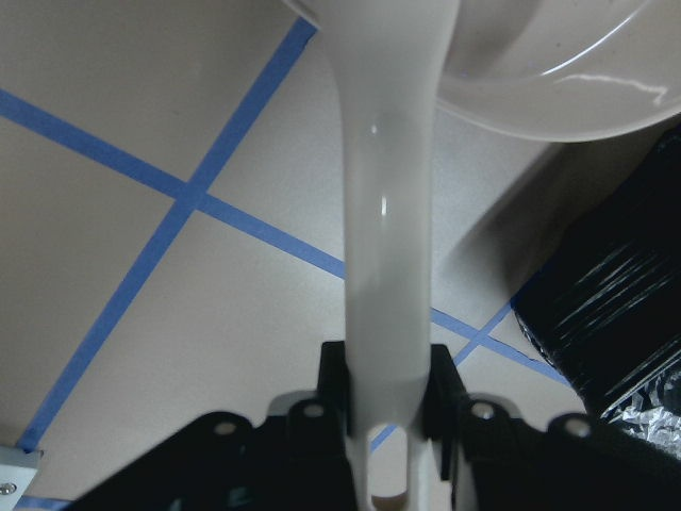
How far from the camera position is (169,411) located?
0.310 metres

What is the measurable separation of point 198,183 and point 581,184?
237 millimetres

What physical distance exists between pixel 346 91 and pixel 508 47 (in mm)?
155

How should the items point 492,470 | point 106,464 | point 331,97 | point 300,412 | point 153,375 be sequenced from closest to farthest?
1. point 492,470
2. point 300,412
3. point 331,97
4. point 153,375
5. point 106,464

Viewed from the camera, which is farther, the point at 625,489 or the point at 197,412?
the point at 197,412

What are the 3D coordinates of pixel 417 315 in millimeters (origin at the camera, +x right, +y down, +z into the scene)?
(18, 17, 134)

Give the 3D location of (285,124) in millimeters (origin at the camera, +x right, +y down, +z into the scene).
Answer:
(-30, -61, 235)

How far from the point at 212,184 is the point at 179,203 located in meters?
0.018

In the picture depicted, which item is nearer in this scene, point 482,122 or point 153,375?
point 482,122

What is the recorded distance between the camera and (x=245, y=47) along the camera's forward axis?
0.211 m

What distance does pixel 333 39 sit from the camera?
12.2 cm

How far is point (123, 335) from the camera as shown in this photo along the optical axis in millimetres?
269

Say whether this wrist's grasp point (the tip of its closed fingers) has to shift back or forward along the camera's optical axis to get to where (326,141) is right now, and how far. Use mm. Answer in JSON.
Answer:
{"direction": "forward", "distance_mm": 87}

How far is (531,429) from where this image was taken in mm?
105

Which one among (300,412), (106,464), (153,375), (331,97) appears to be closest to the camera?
(300,412)

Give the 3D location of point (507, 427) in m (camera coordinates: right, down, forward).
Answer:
(0.033, 0.037, 0.105)

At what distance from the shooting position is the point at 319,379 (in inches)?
5.13

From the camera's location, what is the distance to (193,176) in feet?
0.768

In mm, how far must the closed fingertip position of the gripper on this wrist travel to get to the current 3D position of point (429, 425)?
23

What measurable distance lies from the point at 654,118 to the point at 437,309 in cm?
18.1

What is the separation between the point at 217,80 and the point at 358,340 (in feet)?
0.459

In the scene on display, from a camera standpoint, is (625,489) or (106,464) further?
(106,464)

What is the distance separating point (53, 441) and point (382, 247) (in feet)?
0.884

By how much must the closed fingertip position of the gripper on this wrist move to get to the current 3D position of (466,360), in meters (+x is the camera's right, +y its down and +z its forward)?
(0.078, 0.043, 0.222)

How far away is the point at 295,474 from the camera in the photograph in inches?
3.24

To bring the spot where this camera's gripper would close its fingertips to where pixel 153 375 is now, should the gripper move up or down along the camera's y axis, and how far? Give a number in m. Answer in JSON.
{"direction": "down", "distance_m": 0.032}

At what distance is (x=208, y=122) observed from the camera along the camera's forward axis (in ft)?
0.733
